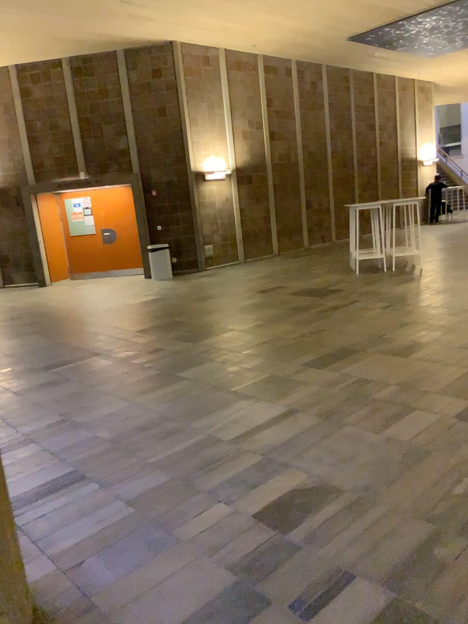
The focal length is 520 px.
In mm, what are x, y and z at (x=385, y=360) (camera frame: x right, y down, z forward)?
(1267, 463, 4312)

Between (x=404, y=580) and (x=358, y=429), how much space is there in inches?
50.2

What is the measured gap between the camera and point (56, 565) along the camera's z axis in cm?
216

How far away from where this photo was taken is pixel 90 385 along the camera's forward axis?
443 cm

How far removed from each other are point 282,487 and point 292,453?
14.1 inches

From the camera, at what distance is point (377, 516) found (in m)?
2.29

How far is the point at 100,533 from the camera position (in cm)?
235

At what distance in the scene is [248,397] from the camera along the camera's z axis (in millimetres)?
3861

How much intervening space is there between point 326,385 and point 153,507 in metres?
1.82

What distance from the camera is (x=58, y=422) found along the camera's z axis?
3.71 meters

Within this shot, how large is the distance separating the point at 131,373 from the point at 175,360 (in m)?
0.45

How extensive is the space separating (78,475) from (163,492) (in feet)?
1.91

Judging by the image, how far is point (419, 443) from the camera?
289cm

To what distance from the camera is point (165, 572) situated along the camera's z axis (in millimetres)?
2061

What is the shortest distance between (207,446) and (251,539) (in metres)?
0.95

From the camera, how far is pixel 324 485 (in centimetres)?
258

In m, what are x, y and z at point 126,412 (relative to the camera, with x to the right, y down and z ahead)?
(-0.78, 0.78, 3.79)

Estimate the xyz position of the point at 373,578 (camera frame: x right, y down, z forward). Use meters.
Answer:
(0.52, 1.02, 1.93)
